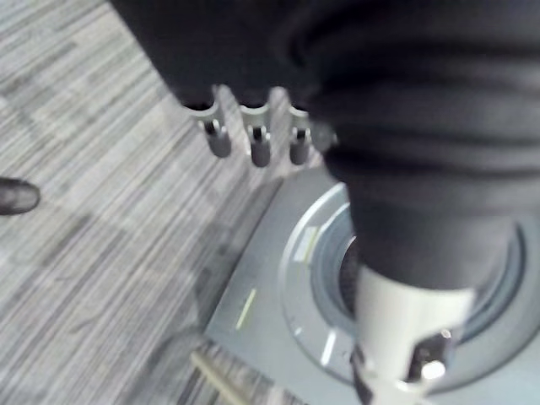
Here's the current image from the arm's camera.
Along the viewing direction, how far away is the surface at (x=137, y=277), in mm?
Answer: 563
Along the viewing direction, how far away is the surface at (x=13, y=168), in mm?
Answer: 439
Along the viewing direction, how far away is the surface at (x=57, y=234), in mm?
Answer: 477
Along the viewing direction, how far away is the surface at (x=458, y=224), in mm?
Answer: 50
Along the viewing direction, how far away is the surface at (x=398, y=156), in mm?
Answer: 53
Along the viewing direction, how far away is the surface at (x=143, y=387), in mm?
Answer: 559
